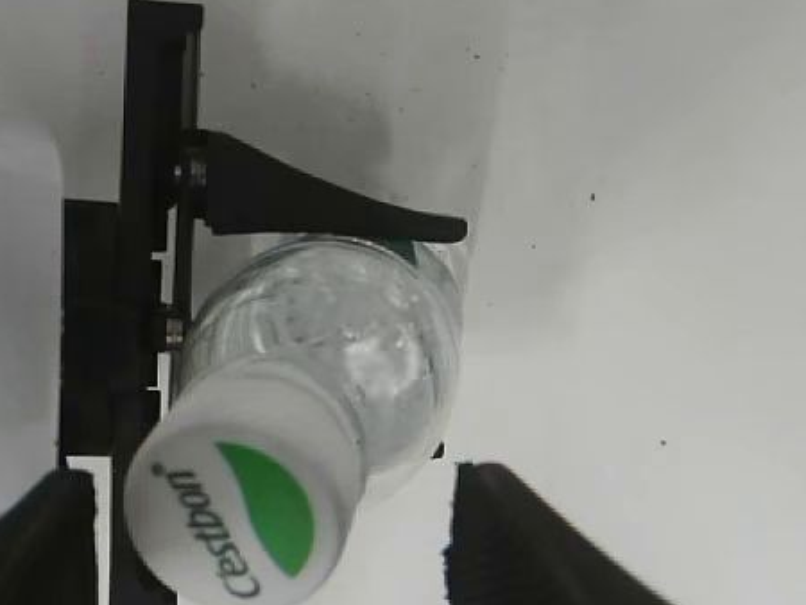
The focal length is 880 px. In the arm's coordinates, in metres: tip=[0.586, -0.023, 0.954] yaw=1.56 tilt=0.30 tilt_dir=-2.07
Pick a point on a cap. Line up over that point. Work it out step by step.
Cap: at (242, 505)
Where the gripper would land: (275, 529)
Offset right in the image: about -0.004 m
Offset up in the image: about 0.005 m
Image right, in the arm's axes = (cos(yaw), sin(yaw)) = (cos(1.56), sin(1.56)) = (0.011, 1.000)
Image up, in the arm's axes = (-sin(yaw), cos(yaw)) = (-1.000, 0.011)
Move = offset right * image right + offset up * image up = -0.004 * (0.011, 1.000) + 0.005 * (-1.000, 0.011) = (-0.005, -0.004) m
New position = tip + move = (0.586, -0.023) + (-0.005, -0.004) = (0.581, -0.027) m
Length of the move = sqrt((-0.005)^2 + (-0.004)^2) = 0.006 m
Already lined up (within 0.02 m)? 0.006 < 0.02, so yes
